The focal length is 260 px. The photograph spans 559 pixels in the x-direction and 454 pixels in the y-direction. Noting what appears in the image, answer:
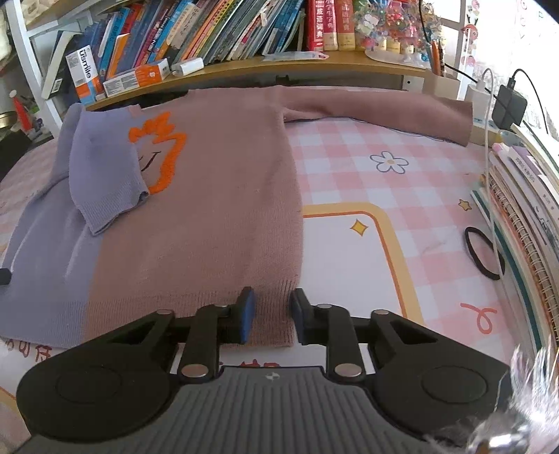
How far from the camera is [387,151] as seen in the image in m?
0.270

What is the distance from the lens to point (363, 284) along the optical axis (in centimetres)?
17.2

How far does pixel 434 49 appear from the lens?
0.242 meters

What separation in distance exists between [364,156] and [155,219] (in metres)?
0.219

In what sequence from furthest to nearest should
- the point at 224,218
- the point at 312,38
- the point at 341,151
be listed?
the point at 312,38 → the point at 341,151 → the point at 224,218

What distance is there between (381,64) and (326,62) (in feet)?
0.375

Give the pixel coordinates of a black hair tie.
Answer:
(484, 253)

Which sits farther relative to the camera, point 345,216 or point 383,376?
point 345,216

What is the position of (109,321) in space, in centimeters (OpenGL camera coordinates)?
(-10.7, -5.8, -14.1)

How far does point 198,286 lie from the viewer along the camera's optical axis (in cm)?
15.6

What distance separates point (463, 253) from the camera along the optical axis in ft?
0.580

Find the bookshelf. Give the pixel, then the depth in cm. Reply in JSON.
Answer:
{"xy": [280, 66], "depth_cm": 41.0}

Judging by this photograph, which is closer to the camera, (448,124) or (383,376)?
(383,376)

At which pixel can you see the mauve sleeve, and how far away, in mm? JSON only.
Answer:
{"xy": [384, 108], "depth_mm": 295}

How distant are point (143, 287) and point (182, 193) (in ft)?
0.306

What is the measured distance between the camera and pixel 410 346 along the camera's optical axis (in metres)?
0.060

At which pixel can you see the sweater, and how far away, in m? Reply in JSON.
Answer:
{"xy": [210, 210], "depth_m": 0.198}

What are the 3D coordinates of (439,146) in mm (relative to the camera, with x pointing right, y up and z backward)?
(221, 114, -277)

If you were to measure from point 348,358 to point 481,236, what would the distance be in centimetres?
21.4

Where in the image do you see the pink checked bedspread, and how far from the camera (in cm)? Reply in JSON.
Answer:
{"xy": [384, 196], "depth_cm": 22.5}

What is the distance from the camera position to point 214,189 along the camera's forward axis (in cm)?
21.5

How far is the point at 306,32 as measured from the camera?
409mm
